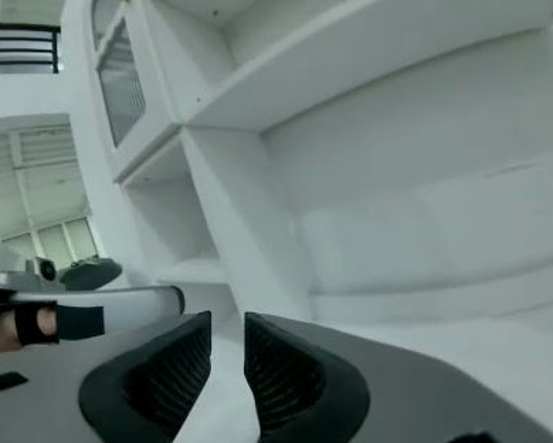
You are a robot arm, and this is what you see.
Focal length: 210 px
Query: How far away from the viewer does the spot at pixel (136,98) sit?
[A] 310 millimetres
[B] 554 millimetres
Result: [A] 310 millimetres
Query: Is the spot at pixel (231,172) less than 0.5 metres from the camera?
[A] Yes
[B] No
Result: [A] Yes
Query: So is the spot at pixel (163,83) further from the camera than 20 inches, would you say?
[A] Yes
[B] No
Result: [B] No
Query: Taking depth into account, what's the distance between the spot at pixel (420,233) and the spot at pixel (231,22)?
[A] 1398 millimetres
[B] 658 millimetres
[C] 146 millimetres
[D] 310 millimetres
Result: [B] 658 millimetres
